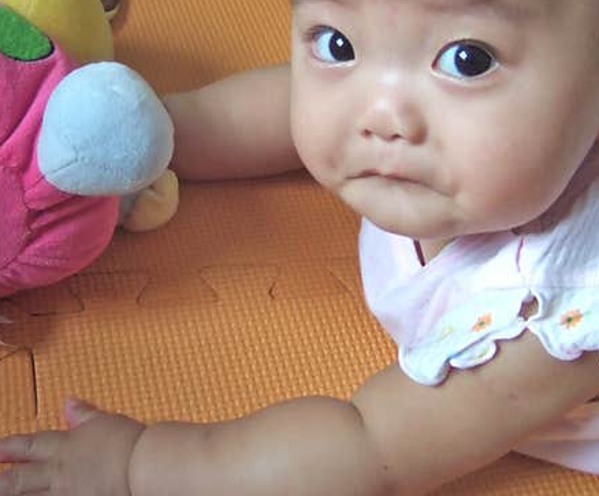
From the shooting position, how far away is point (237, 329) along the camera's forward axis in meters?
0.96

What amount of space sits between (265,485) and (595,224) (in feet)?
0.87

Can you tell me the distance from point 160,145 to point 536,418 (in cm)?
31

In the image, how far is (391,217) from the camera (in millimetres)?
730

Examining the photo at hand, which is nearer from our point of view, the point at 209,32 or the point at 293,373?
the point at 293,373

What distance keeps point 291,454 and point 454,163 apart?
9.0 inches

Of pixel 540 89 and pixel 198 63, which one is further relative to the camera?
pixel 198 63

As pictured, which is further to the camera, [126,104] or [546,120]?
[126,104]

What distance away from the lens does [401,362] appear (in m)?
0.80

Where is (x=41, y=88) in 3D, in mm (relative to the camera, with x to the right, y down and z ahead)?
(-180, -112, 868)

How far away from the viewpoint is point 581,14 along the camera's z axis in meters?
0.67

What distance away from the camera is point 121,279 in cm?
98

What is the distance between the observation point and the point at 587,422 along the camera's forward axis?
860mm

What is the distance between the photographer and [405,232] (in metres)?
0.73

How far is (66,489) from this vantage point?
2.71 ft

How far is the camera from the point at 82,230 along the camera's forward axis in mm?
894

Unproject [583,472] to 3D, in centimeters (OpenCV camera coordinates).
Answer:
(21, 16, 92)

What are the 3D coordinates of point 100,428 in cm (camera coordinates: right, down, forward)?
(-13, 12, 85)

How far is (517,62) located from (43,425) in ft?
1.41

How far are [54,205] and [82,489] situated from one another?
7.7 inches

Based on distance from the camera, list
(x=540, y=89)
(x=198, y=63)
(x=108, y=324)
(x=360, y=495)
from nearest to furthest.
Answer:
1. (x=540, y=89)
2. (x=360, y=495)
3. (x=108, y=324)
4. (x=198, y=63)

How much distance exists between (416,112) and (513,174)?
6cm

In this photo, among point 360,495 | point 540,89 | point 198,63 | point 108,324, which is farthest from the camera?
point 198,63
